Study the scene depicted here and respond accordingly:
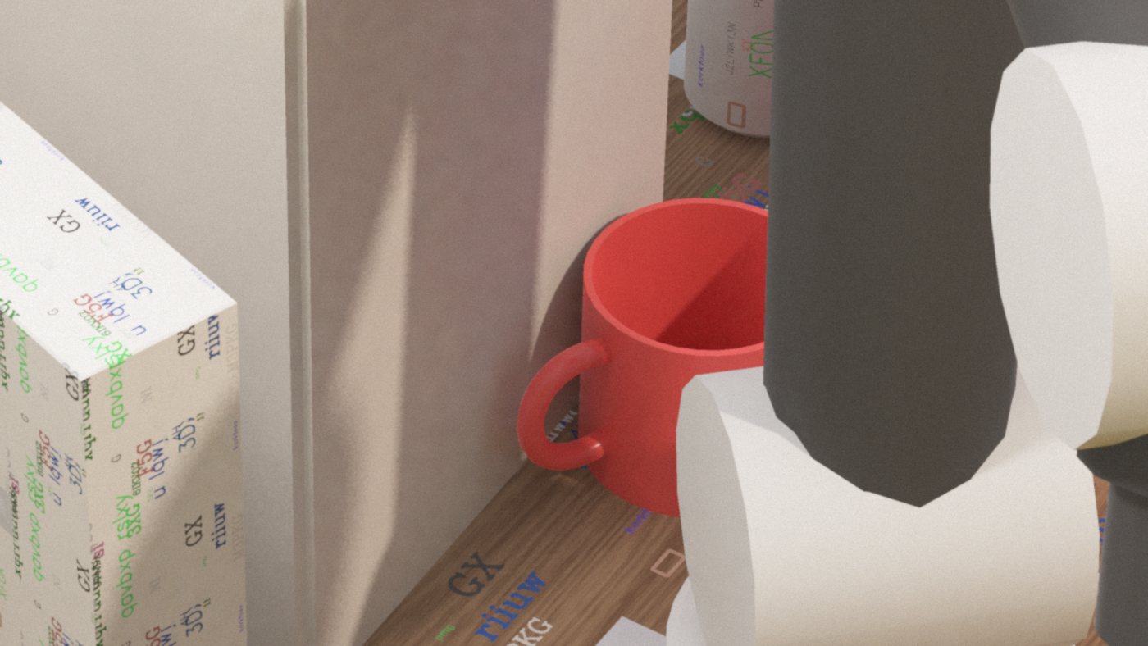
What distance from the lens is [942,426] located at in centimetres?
153.4

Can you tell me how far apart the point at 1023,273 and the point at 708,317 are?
1.604 ft

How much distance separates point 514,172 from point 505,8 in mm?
77

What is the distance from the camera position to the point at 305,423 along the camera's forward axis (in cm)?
157.9

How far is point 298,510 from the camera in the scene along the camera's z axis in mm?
1600

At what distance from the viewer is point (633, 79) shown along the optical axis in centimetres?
172.0

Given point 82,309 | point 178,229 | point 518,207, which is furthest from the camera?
point 518,207

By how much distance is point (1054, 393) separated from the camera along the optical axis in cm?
128.8

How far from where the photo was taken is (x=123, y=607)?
4.688ft

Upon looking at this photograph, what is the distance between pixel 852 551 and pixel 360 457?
0.184m

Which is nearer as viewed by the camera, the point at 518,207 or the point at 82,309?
the point at 82,309

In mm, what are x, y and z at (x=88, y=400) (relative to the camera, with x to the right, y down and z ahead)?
(-140, 22, 1367)

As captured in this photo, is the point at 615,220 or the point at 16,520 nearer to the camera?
the point at 16,520

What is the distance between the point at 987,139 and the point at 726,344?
1.086 ft

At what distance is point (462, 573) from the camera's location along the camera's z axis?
5.613ft

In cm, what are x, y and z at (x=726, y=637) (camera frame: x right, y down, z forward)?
(5.2, 10.6, 159.3)

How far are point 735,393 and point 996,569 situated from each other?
4.08 inches

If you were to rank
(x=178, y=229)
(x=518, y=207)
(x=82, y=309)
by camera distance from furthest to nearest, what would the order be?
1. (x=518, y=207)
2. (x=178, y=229)
3. (x=82, y=309)

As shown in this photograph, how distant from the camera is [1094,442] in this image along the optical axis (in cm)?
126.8

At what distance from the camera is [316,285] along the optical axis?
1.542 m

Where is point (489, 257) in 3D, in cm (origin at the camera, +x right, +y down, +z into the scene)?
(-3.0, -2.3, 166.0)

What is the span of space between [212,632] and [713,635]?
8.59 inches

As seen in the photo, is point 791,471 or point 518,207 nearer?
point 791,471
